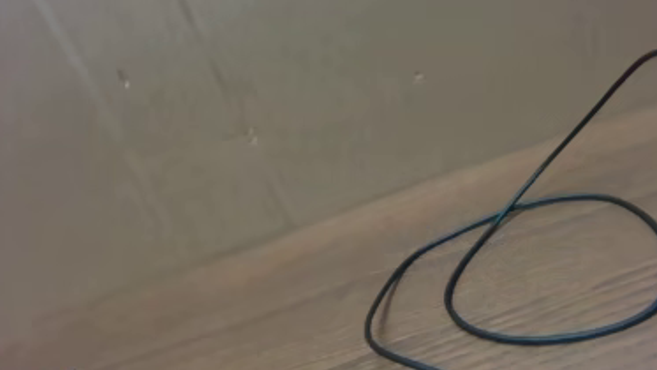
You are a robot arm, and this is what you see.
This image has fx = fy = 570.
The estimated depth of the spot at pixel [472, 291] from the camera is 42 cm.
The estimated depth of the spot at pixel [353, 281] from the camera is 51 cm.
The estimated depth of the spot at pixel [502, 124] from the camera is 60 cm.
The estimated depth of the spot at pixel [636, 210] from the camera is 42 cm.
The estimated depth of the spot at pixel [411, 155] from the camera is 63 cm.
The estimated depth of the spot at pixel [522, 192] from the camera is 51 cm.
